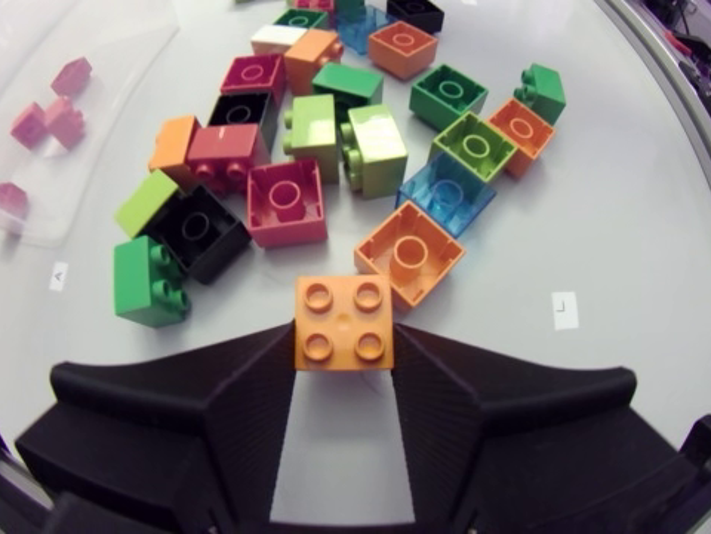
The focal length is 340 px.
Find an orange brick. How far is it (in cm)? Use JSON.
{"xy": [342, 303], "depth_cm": 10.6}
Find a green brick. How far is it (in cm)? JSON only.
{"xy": [448, 95], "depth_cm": 15.9}
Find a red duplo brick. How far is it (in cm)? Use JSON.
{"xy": [227, 147], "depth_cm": 13.9}
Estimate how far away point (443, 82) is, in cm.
16.3
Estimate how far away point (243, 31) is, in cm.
22.8
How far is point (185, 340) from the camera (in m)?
0.137
